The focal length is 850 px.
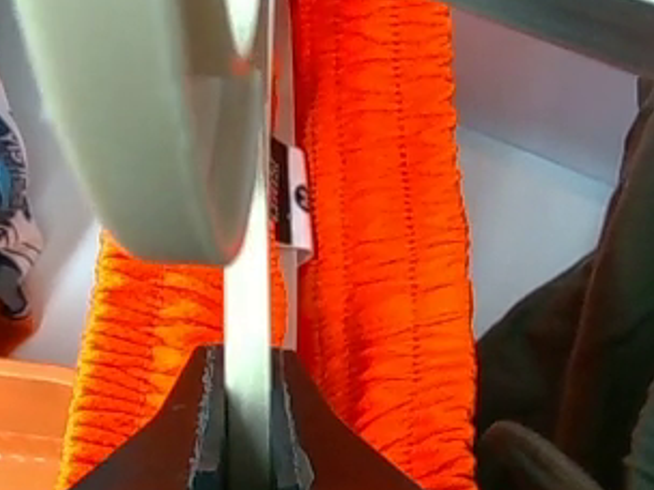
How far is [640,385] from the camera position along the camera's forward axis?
28.3 cm

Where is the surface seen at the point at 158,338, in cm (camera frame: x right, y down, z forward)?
(-3.3, 1.8, 16.2)

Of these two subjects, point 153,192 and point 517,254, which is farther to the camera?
point 517,254

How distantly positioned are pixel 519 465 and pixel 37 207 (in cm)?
48.6

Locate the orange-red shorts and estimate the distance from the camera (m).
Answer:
(390, 183), 0.178 m

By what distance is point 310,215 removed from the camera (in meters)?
0.169

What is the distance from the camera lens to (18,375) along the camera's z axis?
0.379m

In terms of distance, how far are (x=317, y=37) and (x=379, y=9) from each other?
0.057 ft

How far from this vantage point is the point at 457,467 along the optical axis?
16.2 cm

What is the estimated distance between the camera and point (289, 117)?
6.78 inches

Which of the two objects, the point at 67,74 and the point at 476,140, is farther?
the point at 476,140

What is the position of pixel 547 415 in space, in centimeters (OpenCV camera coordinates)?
(12.8, 10.0, 50.2)

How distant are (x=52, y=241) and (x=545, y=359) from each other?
0.346 m

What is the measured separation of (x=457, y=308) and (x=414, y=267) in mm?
12

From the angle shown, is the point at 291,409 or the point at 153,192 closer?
the point at 153,192

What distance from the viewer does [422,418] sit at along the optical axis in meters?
0.163

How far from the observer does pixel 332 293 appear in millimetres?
169

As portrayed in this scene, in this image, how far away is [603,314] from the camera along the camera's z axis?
0.991 ft
